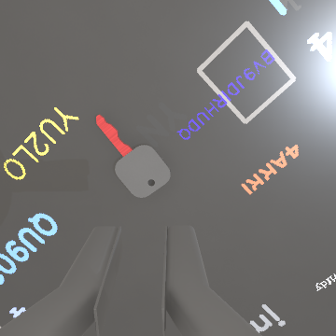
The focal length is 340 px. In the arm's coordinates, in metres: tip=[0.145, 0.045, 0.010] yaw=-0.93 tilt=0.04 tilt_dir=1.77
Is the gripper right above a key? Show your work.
Key: at (136, 163)
Spot straight below the gripper: (162, 163)
Error right in the picture: about -0.014 m
Error up in the picture: about -0.001 m
Picture right, in the arm's axes = (cos(yaw), sin(yaw)) = (cos(-0.93), sin(-0.93)) = (0.598, -0.802)
Picture up, in the arm's axes = (-sin(yaw), cos(yaw)) = (0.802, 0.598)
Move = error right * picture right + error up * picture up = -0.014 * (0.598, -0.802) + (-0.001) * (0.802, 0.598) = (-0.009, 0.011) m
Target = tip + move = (0.145, 0.045) + (-0.009, 0.011) = (0.136, 0.056) m
Distance to move = sqrt((-0.009)^2 + 0.011^2) = 0.014 m
Lined up (within 0.02 m)? 0.014 < 0.02, so yes
